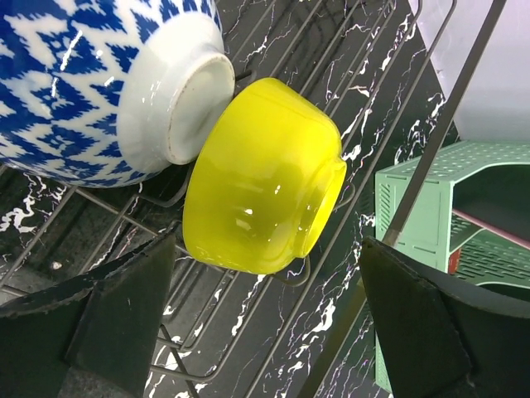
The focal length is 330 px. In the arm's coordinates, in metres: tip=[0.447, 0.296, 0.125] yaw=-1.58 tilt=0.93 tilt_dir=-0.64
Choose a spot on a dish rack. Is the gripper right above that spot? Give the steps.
Dish rack: pixel (127, 205)
Where the gripper would land: (259, 242)
Offset right in the image: about -0.030 m
Offset up in the image: about 0.008 m
Image right, in the arm's axes = (cos(yaw), sin(yaw)) = (cos(-1.58), sin(-1.58)) = (-0.009, -1.000)
Image up, in the arm's axes = (-sin(yaw), cos(yaw)) = (1.000, -0.009)
Move = offset right * image right + offset up * image up = -0.030 * (-0.009, -1.000) + 0.008 * (1.000, -0.009) = (0.008, 0.030) m
Goal = tip + move = (0.447, 0.296) + (0.008, 0.030) = (0.455, 0.326) m
Length of the move = sqrt(0.008^2 + 0.030^2) = 0.031 m
Lined up (within 0.02 m)? 0.031 >= 0.02, so no
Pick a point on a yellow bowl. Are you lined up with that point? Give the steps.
Yellow bowl: pixel (269, 172)
Where the gripper would land: (259, 242)
Offset right in the image: about 0.002 m
Offset up in the image: about 0.034 m
Image right, in the arm's axes = (cos(yaw), sin(yaw)) = (cos(-1.58), sin(-1.58)) = (-0.009, -1.000)
Image up, in the arm's axes = (-sin(yaw), cos(yaw)) = (1.000, -0.009)
Move = offset right * image right + offset up * image up = 0.002 * (-0.009, -1.000) + 0.034 * (1.000, -0.009) = (0.034, -0.002) m
Goal = tip + move = (0.447, 0.296) + (0.034, -0.002) = (0.481, 0.294) m
Length of the move = sqrt(0.034^2 + (-0.002)^2) = 0.034 m
Lined up (within 0.02 m)? 0.034 >= 0.02, so no
